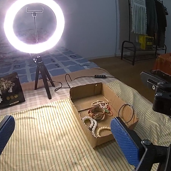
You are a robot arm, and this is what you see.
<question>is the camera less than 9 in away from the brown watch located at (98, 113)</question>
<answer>No</answer>
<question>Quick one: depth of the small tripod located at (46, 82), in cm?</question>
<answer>52.3 cm</answer>
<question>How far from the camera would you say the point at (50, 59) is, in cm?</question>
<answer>113.0 cm</answer>
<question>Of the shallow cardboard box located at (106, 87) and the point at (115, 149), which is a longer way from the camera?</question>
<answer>The shallow cardboard box located at (106, 87)</answer>
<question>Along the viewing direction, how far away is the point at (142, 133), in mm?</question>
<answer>349 mm</answer>
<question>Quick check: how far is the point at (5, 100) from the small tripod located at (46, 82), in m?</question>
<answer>0.215 m</answer>
